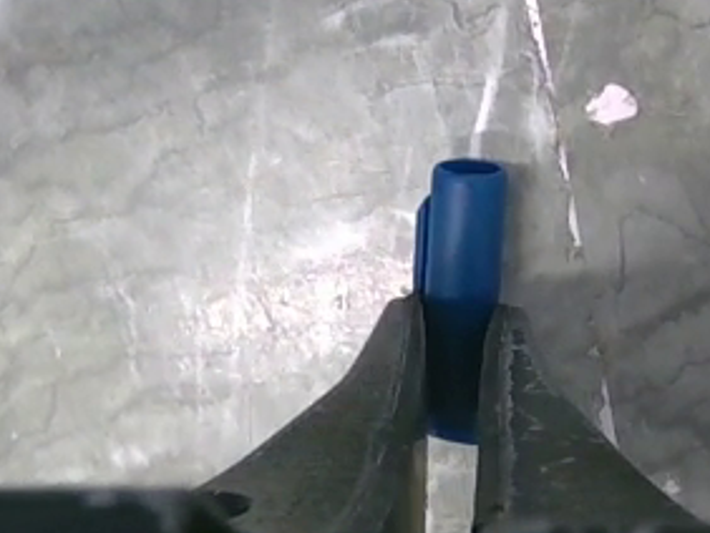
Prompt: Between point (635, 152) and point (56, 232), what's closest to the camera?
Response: Point (635, 152)

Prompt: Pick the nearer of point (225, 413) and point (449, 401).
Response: Point (449, 401)

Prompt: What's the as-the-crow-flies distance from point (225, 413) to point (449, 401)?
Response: 44 mm

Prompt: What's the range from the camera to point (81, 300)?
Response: 177 mm

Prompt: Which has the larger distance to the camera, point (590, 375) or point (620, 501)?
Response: Point (590, 375)

